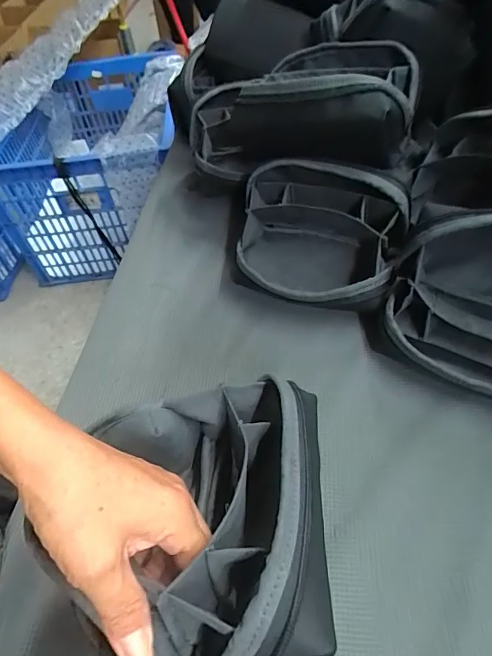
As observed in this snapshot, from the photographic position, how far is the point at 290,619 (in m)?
0.176

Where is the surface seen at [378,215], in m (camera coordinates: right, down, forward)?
(0.130, -0.110, 0.417)

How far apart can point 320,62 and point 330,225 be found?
0.180 m

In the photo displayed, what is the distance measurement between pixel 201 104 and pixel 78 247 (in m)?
1.314

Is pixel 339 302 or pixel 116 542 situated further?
pixel 339 302

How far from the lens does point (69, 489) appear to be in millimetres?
185

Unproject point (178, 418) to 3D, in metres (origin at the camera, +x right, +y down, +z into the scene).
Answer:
(-0.045, 0.061, 0.287)

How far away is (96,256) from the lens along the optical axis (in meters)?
1.753

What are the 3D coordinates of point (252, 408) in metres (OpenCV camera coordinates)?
(0.004, 0.056, 0.297)

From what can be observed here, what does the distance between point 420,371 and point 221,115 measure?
402 mm

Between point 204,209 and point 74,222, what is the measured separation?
1.231 m

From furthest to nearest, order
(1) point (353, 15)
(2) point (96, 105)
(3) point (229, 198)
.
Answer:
(2) point (96, 105) → (3) point (229, 198) → (1) point (353, 15)

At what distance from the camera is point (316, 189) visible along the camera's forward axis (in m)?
0.435

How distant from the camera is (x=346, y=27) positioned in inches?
18.61

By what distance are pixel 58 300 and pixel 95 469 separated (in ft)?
5.789

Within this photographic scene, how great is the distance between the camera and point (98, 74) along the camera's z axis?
228.3 cm

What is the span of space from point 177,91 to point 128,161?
2.693 ft

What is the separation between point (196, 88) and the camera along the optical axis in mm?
650

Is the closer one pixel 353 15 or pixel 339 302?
pixel 339 302

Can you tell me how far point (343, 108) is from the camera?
36.9cm

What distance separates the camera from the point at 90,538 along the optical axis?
17.9 cm

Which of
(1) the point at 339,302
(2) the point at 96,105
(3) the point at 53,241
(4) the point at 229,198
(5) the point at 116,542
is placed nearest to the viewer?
(5) the point at 116,542
